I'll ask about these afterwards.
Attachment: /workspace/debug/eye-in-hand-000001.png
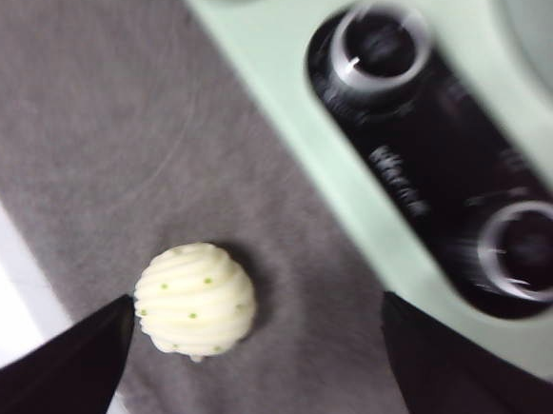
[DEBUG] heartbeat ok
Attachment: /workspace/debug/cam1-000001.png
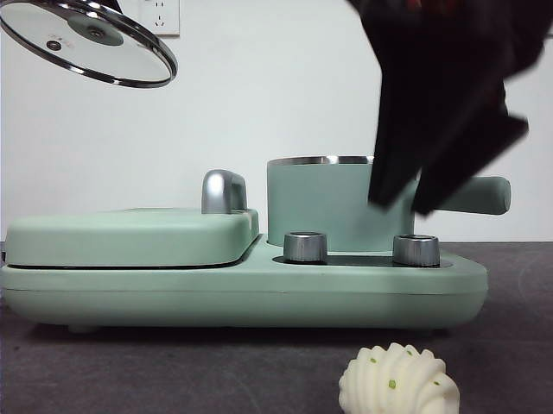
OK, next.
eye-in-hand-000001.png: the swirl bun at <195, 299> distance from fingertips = 7.4 centimetres.
